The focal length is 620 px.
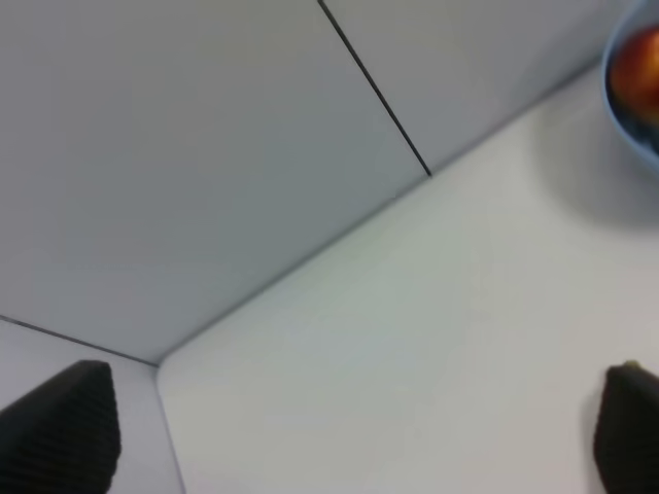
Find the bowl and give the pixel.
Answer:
[630,139]

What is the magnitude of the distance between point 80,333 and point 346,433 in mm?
290

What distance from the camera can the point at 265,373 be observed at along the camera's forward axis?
66.8 centimetres

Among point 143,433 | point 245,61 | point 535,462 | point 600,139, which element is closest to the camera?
point 245,61

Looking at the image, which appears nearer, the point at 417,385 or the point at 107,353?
the point at 417,385

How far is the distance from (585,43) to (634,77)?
10.7 centimetres

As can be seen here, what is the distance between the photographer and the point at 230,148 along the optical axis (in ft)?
1.68

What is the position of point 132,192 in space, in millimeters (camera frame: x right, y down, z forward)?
(-167, -48, 516)

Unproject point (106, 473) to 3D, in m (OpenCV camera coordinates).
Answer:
(-0.044, 0.043, 0.120)

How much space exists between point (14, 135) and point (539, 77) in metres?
0.45

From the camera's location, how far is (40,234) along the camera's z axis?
0.52m

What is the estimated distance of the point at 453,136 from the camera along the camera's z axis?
0.61 meters

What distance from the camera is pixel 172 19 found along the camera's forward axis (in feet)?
1.33

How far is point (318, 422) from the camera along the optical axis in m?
0.62

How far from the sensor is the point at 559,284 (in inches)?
22.09

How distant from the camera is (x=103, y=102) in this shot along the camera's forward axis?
436 mm

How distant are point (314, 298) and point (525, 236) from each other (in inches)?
8.98
